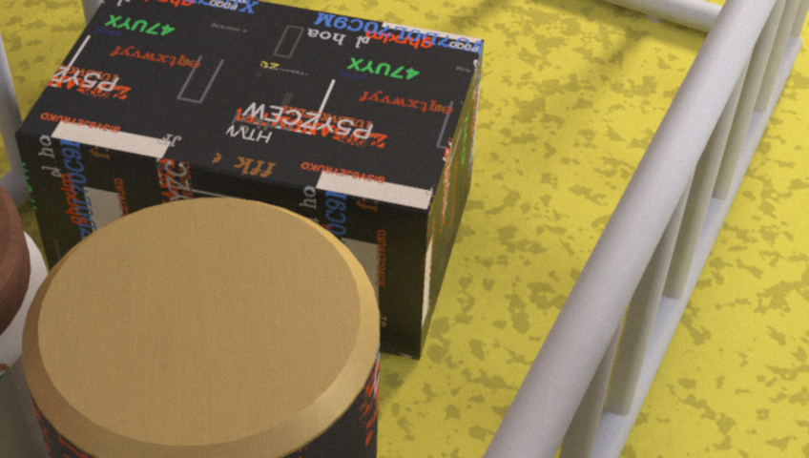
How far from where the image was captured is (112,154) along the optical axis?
36.4 centimetres

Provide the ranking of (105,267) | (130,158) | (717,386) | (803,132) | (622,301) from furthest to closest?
1. (803,132)
2. (717,386)
3. (130,158)
4. (105,267)
5. (622,301)

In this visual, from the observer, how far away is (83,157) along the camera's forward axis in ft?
1.207

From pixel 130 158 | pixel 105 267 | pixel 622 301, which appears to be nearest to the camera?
pixel 622 301

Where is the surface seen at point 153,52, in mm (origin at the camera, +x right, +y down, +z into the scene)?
(-76, -54, 393)

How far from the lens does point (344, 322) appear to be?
0.267 meters

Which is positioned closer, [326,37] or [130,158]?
[130,158]

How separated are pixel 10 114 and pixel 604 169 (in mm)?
202

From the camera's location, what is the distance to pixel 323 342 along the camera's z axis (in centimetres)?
26.4

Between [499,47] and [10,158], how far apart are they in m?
0.190

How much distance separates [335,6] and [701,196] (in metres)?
0.204

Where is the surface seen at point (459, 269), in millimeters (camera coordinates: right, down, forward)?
(18, 13, 425)

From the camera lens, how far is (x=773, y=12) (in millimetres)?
377

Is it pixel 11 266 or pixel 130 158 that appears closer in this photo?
pixel 11 266

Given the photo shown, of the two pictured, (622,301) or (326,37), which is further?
(326,37)

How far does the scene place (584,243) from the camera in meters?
0.435

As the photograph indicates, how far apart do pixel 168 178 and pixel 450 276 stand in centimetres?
10.4

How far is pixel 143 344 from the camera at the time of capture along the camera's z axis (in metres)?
0.262

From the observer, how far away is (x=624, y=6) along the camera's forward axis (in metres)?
0.519

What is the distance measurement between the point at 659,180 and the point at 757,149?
0.698 feet

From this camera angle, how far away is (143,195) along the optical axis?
373 mm

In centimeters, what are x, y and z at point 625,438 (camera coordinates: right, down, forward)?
(6.3, 6.0, 37.1)

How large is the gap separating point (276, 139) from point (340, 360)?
12.1cm
